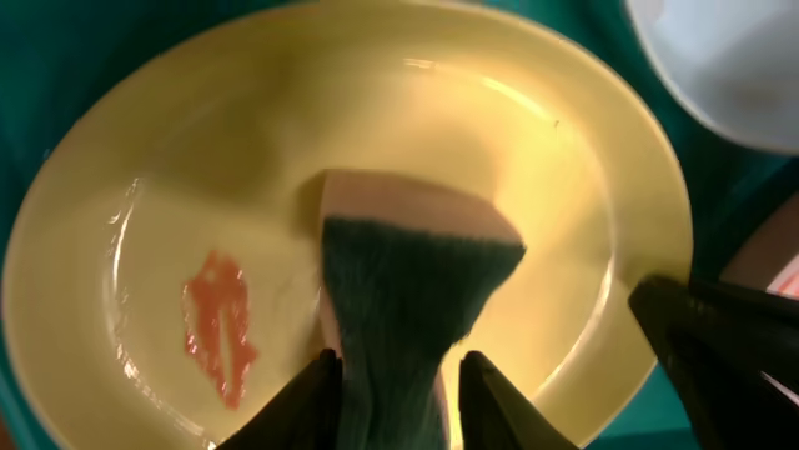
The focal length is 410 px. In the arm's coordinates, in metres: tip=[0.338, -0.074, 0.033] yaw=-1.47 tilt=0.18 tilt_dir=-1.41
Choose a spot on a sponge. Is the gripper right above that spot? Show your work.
Sponge: pixel (400, 288)
Where the gripper would land: (396, 364)
Error right in the picture ≈ 0.002 m
Error up in the picture ≈ 0.018 m
Picture right, in the arm's axes = (cos(yaw), sin(yaw)) = (cos(-1.47), sin(-1.47)) = (0.101, -0.995)
Picture up, in the arm's axes = (-sin(yaw), cos(yaw)) = (0.995, 0.101)
Move = error right × picture right + error up × picture up = 0.002 × (0.101, -0.995) + 0.018 × (0.995, 0.101) = (0.018, 0.000) m
Target = tip + move = (0.338, -0.074) + (0.018, 0.000) = (0.356, -0.074) m
Length of the move = √(0.018² + 0.000²) = 0.018 m
Lined up (within 0.02 m)? 0.018 < 0.02, so yes
